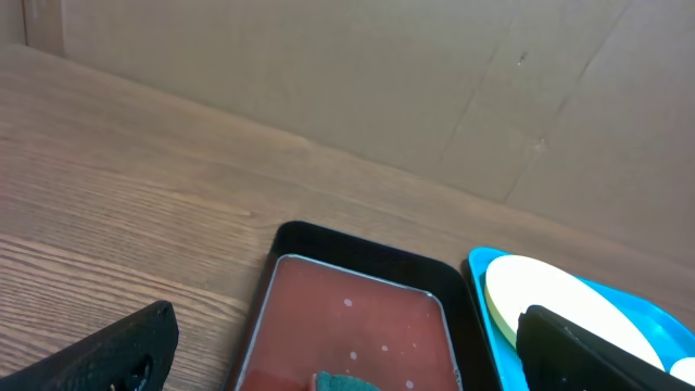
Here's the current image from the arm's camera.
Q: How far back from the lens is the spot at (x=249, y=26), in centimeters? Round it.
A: About 54 cm from the camera.
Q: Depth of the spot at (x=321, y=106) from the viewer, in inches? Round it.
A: 23 in, roughly.
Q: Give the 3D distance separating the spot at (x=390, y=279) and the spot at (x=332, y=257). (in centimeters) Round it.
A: Somewhere around 6 cm.
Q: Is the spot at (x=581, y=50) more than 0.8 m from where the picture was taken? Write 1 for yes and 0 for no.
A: 0
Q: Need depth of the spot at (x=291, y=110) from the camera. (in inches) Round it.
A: It's roughly 23 in from the lens.
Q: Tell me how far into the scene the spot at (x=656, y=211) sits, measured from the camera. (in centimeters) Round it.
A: Close to 64 cm.
